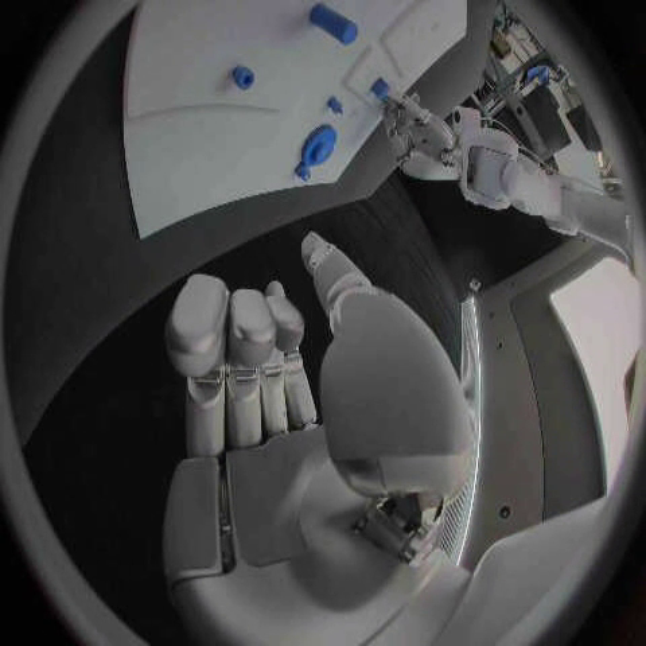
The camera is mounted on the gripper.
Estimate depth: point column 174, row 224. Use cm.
Somewhere near 16.9 cm.
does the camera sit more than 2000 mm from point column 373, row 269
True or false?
false
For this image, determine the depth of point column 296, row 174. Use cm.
Its depth is about 26.2 cm.
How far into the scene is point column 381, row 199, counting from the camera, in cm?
About 150.0 cm.
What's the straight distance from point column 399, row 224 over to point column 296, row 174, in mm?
Straight line: 1622 mm.
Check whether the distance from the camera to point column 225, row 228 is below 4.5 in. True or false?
false
